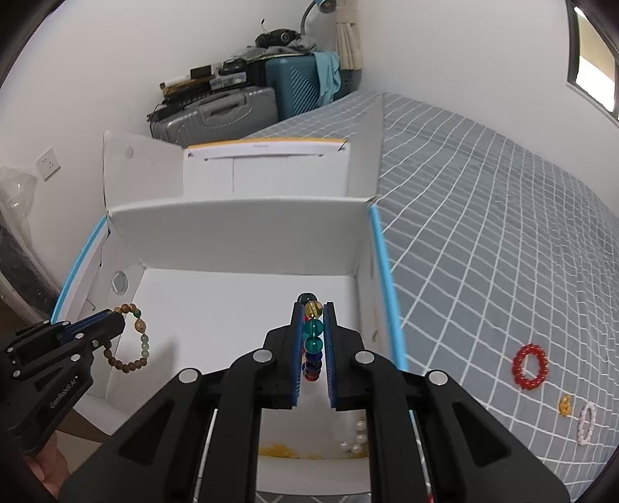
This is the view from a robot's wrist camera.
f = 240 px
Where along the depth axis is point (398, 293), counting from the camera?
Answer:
Roughly 0.288 m.
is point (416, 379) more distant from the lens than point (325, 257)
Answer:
Nope.
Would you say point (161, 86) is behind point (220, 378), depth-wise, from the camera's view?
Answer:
Yep.
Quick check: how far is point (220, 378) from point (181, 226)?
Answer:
Roughly 0.229 m.
